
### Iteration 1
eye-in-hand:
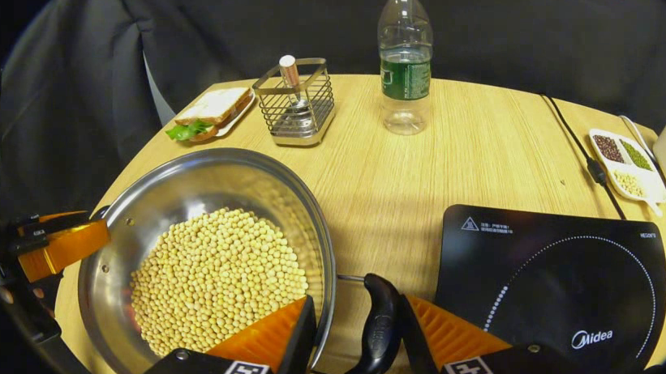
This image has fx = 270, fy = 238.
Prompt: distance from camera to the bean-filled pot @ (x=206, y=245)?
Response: It's roughly 221 mm from the lens.


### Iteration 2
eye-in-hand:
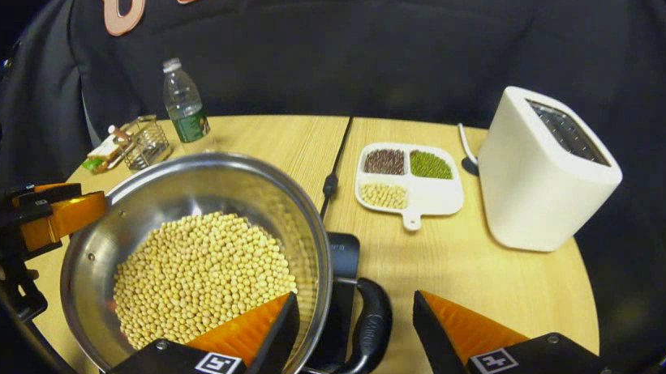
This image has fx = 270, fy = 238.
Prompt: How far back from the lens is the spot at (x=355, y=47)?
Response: Estimated at 429 mm.

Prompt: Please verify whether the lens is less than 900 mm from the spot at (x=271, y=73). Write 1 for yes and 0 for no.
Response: 1

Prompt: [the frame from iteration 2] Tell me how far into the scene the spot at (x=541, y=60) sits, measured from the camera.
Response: I'd say 338 mm.

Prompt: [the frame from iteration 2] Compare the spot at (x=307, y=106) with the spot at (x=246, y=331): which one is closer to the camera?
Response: Should be the spot at (x=246, y=331).

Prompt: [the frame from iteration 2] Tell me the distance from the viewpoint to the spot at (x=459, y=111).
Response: Approximately 492 mm.

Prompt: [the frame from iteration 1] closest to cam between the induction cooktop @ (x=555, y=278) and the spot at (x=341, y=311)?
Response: It looks like the induction cooktop @ (x=555, y=278) is nearer.

